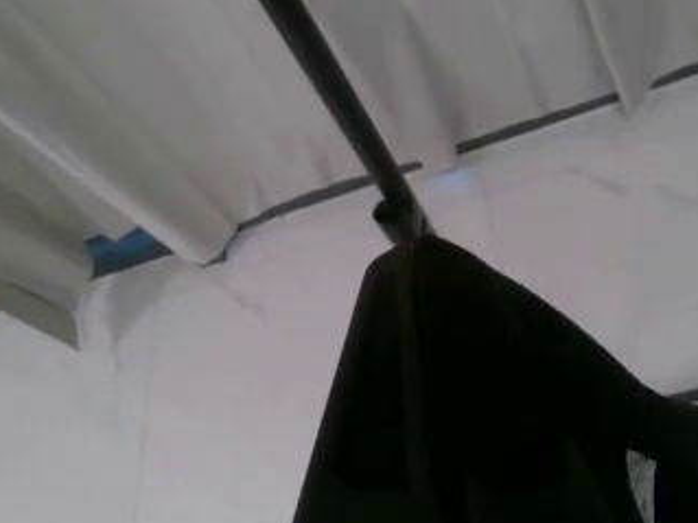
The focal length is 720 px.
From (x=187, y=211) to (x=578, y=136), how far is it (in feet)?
2.665

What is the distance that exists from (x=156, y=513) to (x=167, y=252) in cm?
60.8

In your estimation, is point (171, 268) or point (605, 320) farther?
point (171, 268)

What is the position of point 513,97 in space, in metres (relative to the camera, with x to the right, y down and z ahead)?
(0.321, -0.320, 1.395)

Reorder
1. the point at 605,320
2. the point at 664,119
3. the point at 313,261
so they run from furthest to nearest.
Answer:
the point at 313,261
the point at 664,119
the point at 605,320

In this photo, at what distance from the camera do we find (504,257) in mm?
1301

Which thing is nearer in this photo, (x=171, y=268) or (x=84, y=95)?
(x=84, y=95)

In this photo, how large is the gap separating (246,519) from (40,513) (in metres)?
0.501

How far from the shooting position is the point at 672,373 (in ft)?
3.566

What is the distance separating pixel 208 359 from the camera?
147.5 cm

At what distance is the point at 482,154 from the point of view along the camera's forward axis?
4.753 ft

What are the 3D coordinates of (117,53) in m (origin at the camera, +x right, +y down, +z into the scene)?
(-0.401, -0.358, 1.239)

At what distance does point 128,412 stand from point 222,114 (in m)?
0.654

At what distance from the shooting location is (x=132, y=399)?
1.509m

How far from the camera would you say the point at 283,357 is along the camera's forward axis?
1.404 metres

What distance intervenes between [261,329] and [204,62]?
1.750 feet

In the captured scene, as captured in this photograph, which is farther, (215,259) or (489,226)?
(215,259)

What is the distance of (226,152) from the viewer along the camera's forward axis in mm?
1480

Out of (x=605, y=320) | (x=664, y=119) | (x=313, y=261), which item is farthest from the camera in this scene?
(x=313, y=261)

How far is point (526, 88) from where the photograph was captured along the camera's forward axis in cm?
138.3

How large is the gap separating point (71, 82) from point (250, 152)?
1.243 feet

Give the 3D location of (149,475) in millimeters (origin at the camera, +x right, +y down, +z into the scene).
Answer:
(-395, 427, 1392)

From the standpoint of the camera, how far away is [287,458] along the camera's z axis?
4.223 feet
